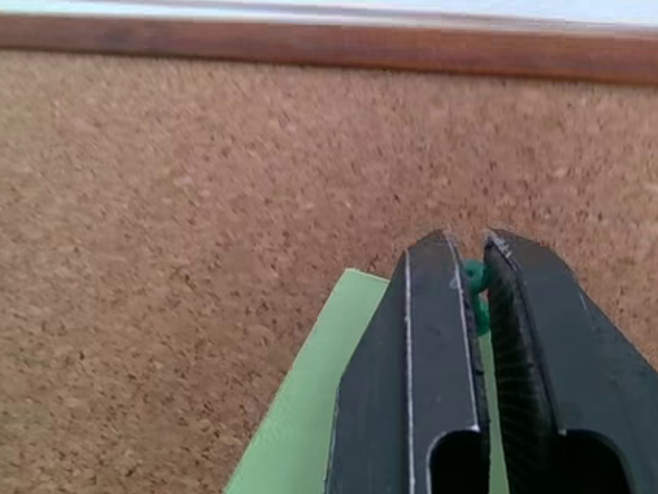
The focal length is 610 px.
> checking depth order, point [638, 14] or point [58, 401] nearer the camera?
point [58, 401]
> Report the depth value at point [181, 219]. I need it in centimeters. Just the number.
14.9
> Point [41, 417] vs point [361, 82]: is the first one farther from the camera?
No.
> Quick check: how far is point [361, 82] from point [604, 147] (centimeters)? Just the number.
6.7
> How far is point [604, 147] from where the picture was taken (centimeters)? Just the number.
13.5
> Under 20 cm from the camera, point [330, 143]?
Yes.
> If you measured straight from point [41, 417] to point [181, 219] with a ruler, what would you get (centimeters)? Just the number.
5.1
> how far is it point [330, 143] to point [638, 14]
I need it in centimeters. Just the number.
9.4
